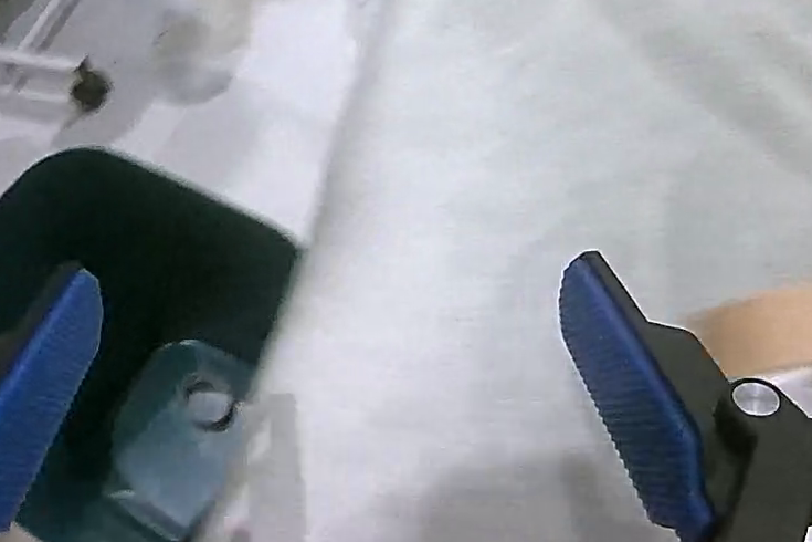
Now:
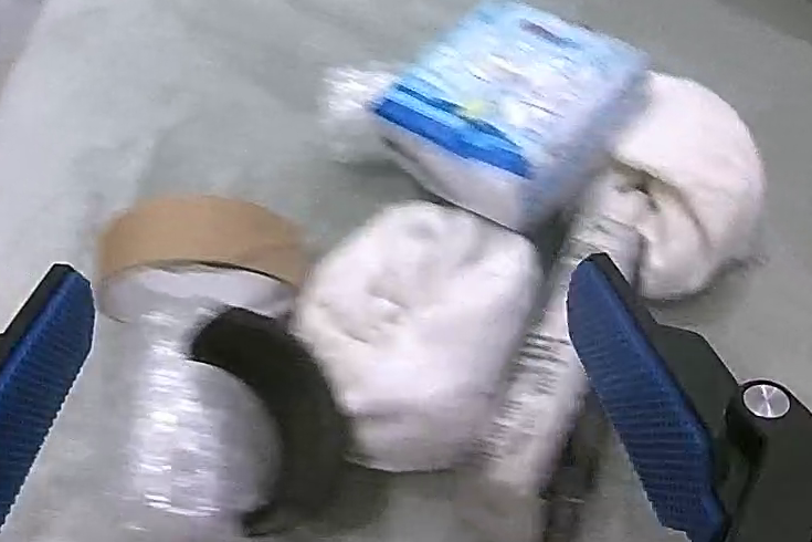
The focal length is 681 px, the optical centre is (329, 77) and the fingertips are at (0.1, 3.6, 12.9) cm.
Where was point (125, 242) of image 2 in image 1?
[767, 333]
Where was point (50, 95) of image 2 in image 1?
[488, 91]
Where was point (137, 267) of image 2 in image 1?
[797, 364]
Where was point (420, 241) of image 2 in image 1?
out of view
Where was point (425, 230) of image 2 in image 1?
out of view
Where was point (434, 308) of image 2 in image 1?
out of view
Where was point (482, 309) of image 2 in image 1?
out of view
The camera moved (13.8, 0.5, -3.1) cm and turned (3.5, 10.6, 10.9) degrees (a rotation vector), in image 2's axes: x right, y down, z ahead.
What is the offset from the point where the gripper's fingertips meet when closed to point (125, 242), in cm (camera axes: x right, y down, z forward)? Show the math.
In image 1: (767, 333)
Lens distortion: too large to triangulate
Depth ≈ 16.6 cm
Right of the camera ≈ -5.3 cm
Down from the camera ≈ 4.3 cm
From the fingertips = (right, down, depth) - fingertips = (-5.3, 4.3, 16.6) - (0.1, 3.6, 12.9) = (-5.4, 0.7, 3.7) cm
Between the fingers? no
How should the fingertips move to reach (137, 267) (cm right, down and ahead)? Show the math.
In image 1: (797, 364)
Lens distortion: too large to triangulate
Depth ≈ 15.9 cm
Right of the camera ≈ -4.7 cm
Down from the camera ≈ 4.7 cm
From the fingertips = (right, down, depth) - fingertips = (-4.7, 4.7, 15.9) - (0.1, 3.6, 12.9) = (-4.8, 1.1, 3.0) cm
Between the fingers? no
